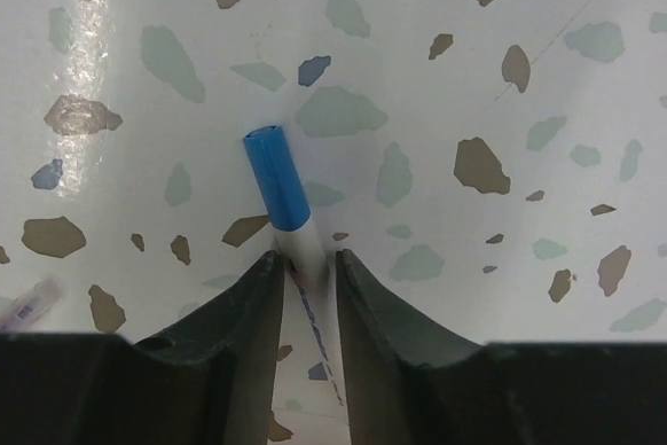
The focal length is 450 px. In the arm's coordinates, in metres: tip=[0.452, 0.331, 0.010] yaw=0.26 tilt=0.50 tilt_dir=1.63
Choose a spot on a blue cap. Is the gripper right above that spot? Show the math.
Blue cap: pixel (266, 143)
Where the gripper would land: (305, 256)
Error right in the image: about -0.011 m
Error up in the image: about 0.040 m
Image right, in the arm's axes = (cos(yaw), sin(yaw)) = (cos(0.26), sin(0.26)) = (0.966, 0.257)
Image up, in the arm's axes = (-sin(yaw), cos(yaw)) = (-0.257, 0.966)
Move = error right * image right + error up * image up = -0.011 * (0.966, 0.257) + 0.040 * (-0.257, 0.966) = (-0.021, 0.036) m
New position = tip + move = (0.452, 0.331) + (-0.021, 0.036) = (0.431, 0.367) m
Length of the move = sqrt((-0.021)^2 + 0.036^2) = 0.042 m
Lined up (within 0.02 m)? 0.042 >= 0.02, so no
